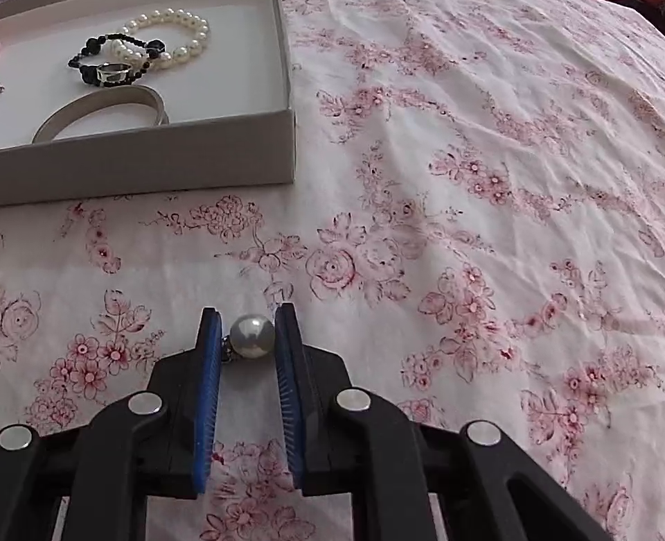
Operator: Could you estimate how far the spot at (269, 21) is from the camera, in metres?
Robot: 0.226m
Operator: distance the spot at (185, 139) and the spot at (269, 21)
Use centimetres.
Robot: 14.2cm
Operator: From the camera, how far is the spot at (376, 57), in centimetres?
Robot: 21.8cm
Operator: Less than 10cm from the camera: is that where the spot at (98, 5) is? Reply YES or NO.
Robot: NO
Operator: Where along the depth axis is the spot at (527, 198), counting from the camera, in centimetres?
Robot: 16.7cm
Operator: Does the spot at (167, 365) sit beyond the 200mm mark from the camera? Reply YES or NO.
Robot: NO
